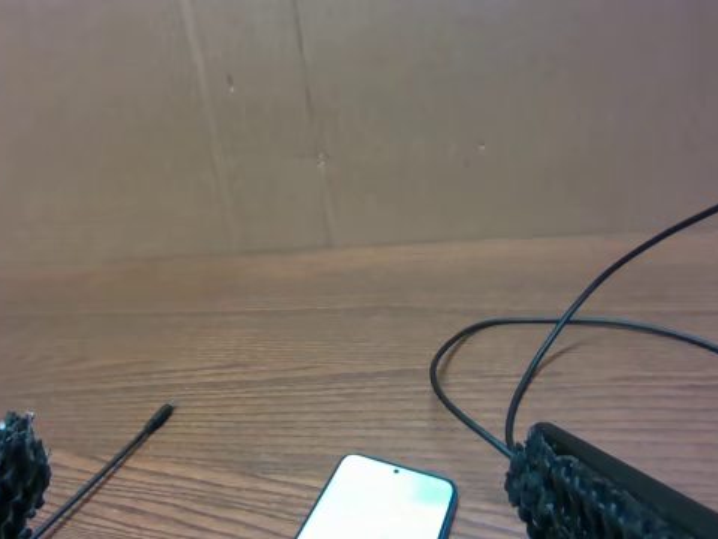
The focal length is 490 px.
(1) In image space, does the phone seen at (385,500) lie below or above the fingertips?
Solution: Below
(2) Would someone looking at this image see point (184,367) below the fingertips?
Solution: No
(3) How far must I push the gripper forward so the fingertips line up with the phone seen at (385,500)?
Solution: About 12.6 centimetres
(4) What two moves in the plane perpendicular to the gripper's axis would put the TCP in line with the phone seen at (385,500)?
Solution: Right by 5.5 centimetres, then down by 16.6 centimetres
